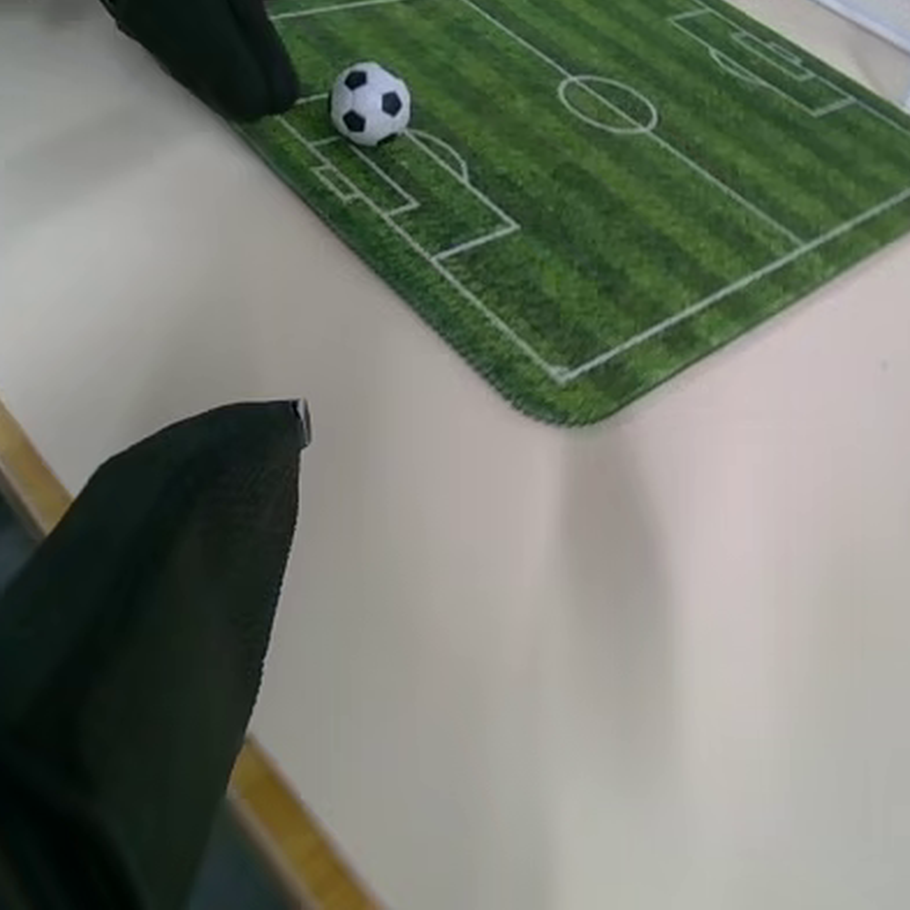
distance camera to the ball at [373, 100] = 24.8cm
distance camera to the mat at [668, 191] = 27.9cm
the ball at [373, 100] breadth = 2.2cm
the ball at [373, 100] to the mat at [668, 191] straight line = 9.1cm
